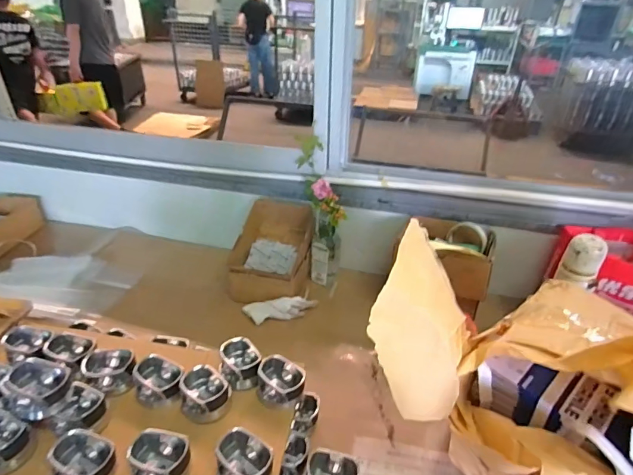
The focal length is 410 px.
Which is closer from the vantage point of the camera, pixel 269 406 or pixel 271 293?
pixel 269 406

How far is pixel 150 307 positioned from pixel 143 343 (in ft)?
0.664

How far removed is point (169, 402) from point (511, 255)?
80.5 cm

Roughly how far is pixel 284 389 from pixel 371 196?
0.487 metres

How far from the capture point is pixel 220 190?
1067 millimetres

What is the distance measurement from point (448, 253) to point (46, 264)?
92.3 cm

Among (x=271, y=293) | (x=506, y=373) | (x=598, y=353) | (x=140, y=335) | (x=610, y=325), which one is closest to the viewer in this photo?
(x=598, y=353)

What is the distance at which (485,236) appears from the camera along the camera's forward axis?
0.858 meters

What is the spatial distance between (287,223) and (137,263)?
15.61 inches

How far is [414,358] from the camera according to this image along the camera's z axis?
1.611 feet

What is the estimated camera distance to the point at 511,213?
0.870 metres

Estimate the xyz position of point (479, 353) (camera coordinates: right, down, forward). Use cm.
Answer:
(22.4, 16.1, 56.0)

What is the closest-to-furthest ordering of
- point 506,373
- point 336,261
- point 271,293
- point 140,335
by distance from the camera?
point 506,373
point 140,335
point 271,293
point 336,261

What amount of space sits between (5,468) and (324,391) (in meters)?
0.465

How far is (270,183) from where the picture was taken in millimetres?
1014

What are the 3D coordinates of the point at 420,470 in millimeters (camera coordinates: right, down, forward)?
(160, 360, 622)

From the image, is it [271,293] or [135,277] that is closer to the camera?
[271,293]

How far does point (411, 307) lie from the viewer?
0.501 metres

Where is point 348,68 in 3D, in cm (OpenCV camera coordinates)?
(6.5, -33.9, 84.0)

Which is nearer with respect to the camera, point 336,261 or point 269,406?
point 269,406

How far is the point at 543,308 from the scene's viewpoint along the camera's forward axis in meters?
0.642

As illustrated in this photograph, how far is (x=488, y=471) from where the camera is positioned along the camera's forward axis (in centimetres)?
54.9

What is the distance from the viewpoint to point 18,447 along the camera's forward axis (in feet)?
1.775
